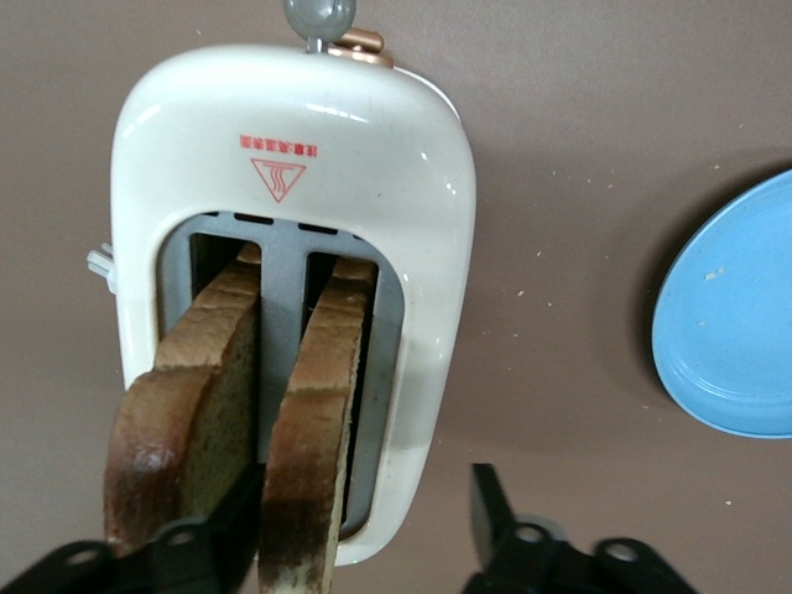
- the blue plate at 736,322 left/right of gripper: right
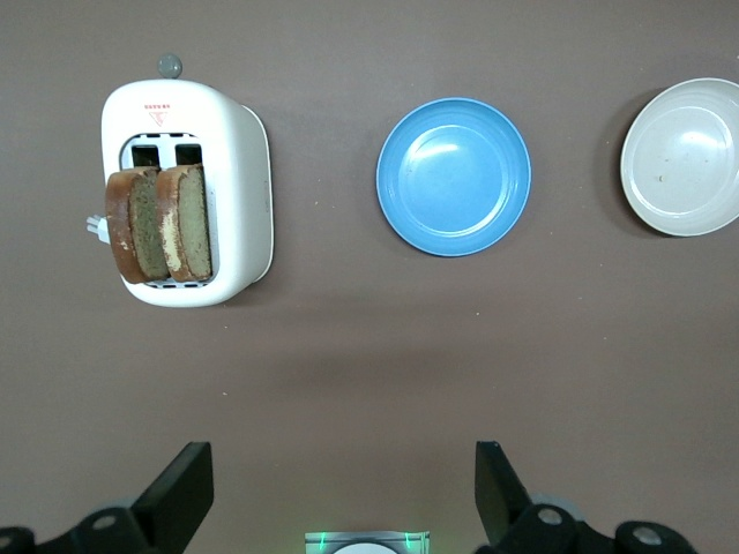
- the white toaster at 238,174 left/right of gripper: left
